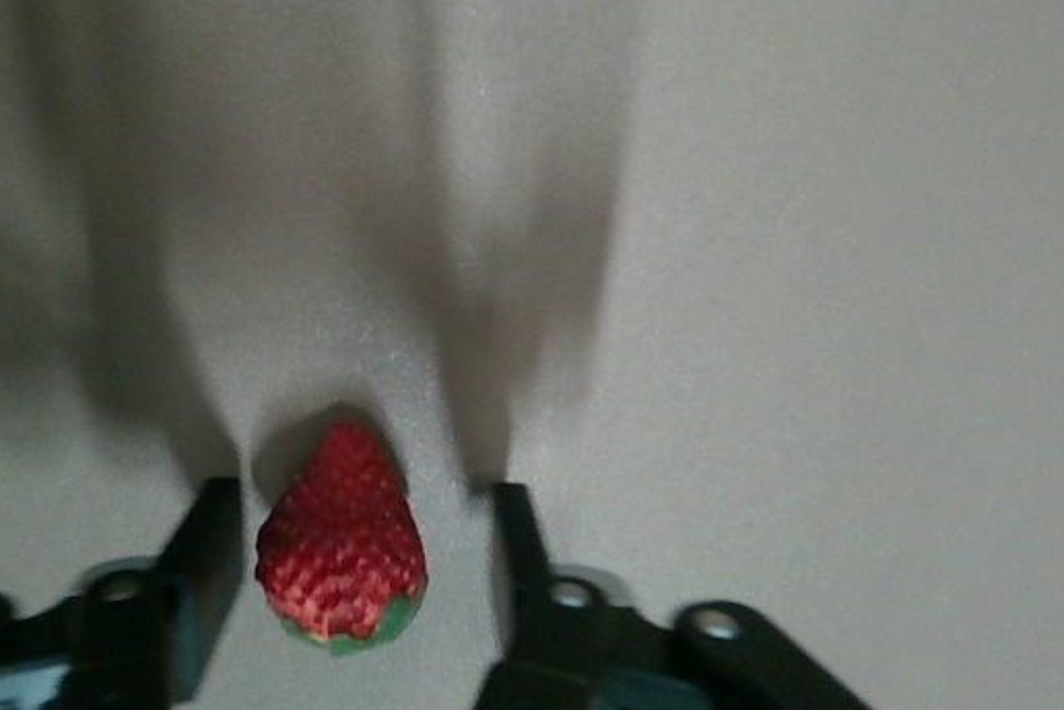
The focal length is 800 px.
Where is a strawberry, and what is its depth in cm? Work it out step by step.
Location: (345, 554)
Edges: (292, 635), (401, 479)
Apparent size = √((401 − 292)² + (635 − 479)²) = 190 px
True size ≈ 3.3 cm
Depth = focal length × true size / apparent size = 800 × 3.3 / 190 = 13.9 cm
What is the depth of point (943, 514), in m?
0.175
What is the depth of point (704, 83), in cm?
13.6
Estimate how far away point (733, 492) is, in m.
0.167
